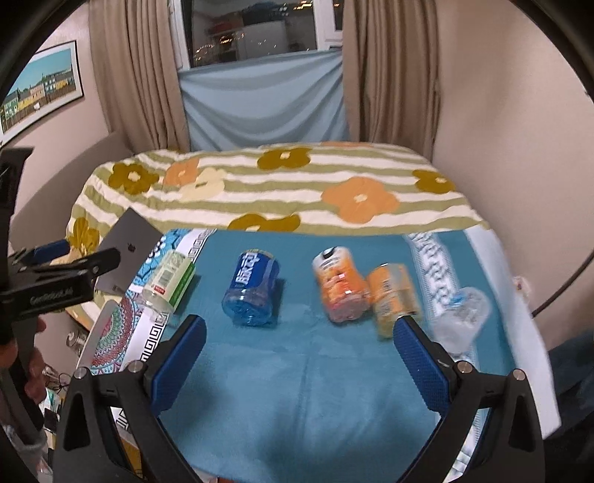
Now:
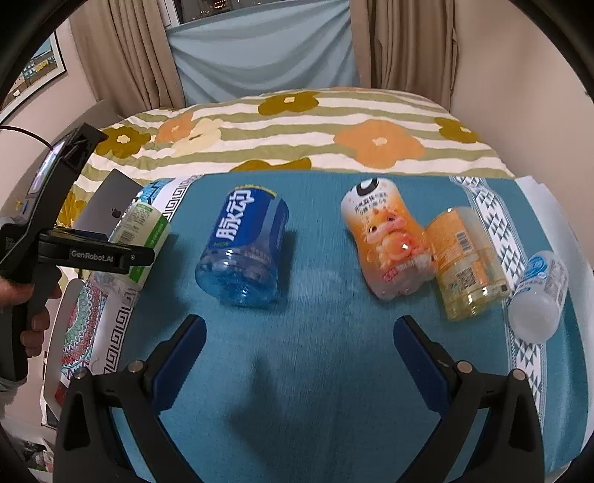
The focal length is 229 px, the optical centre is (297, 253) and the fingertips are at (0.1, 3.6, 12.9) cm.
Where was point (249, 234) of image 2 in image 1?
[256, 281]
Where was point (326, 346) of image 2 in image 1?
[300, 350]
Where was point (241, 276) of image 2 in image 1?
[250, 306]
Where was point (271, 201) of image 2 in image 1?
[269, 261]
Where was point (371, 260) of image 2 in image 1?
[326, 297]
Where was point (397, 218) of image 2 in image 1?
[343, 272]
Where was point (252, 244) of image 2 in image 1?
[257, 287]
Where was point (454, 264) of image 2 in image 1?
[381, 299]
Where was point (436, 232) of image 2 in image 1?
[373, 279]
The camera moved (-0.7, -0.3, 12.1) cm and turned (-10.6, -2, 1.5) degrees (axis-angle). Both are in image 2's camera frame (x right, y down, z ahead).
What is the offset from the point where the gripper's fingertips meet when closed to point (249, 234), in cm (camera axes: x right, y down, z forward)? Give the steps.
Same point in image 1: (256, 281)
Lens distortion: too large to triangulate
Depth ≈ 16.1 cm
Right of the camera = (x - centre x) × depth / focal length = (249 - 297) × 16.1 / 229 = -3.4 cm
Down from the camera = (y - centre y) × depth / focal length = (234 - 253) × 16.1 / 229 = -1.3 cm
Offset = (right, down, depth) - fingertips = (-3.4, -1.3, 16.1) - (0.1, 3.6, 12.9) = (-3.5, -4.9, 3.2) cm
Would closing now pinch that exact spot? no
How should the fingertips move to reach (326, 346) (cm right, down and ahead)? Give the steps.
Same point in image 1: (300, 350)
Lens distortion: too large to triangulate
Depth ≈ 16.7 cm
Right of the camera ≈ 2.3 cm
Down from the camera ≈ 7.2 cm
Offset = (right, down, depth) - fingertips = (2.3, 7.2, 16.7) - (0.1, 3.6, 12.9) = (2.2, 3.6, 3.8) cm
Would closing now pinch that exact spot? no
